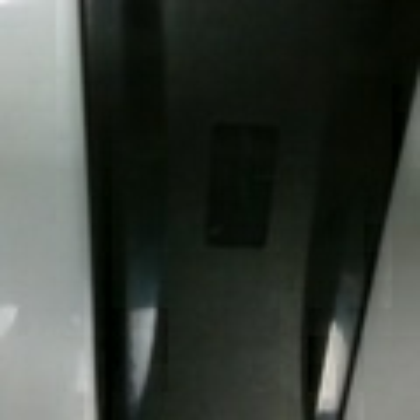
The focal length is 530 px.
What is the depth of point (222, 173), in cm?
8.2
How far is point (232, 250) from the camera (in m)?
0.088
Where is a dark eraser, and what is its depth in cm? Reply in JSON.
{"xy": [239, 183], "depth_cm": 8.3}
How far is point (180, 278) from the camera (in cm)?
9.1
